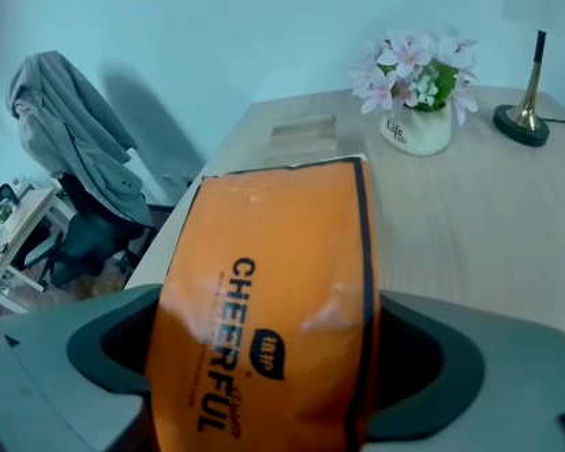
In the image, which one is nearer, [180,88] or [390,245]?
[390,245]

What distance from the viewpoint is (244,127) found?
1.693 feet

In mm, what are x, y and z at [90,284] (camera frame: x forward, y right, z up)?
(1441, -1699, -608)

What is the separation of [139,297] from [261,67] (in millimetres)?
672

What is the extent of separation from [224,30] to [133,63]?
451mm

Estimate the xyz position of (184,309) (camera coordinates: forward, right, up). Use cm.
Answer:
(9.9, -4.9, -4.4)

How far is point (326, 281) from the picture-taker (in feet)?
0.321

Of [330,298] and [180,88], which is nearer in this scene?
[330,298]

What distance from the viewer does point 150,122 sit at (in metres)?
0.785

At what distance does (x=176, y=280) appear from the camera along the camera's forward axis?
0.103m

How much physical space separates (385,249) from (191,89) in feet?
2.617

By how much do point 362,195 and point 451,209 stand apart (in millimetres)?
229

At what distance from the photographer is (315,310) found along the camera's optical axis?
0.094 m

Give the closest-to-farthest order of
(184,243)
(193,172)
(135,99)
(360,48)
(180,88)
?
1. (184,243)
2. (360,48)
3. (180,88)
4. (135,99)
5. (193,172)

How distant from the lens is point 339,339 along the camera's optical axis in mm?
90

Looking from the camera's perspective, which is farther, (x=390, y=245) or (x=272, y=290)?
(x=390, y=245)

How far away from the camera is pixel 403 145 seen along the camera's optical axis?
306 millimetres

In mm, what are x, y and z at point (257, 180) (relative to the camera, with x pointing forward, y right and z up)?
(116, -15, 26)

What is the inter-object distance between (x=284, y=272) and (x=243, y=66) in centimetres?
67.8

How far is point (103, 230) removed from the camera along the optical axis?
68.7 centimetres

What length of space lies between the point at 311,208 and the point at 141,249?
165.3 cm

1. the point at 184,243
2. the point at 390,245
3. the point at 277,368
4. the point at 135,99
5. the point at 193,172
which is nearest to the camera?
the point at 277,368

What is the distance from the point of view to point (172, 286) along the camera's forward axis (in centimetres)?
10.3
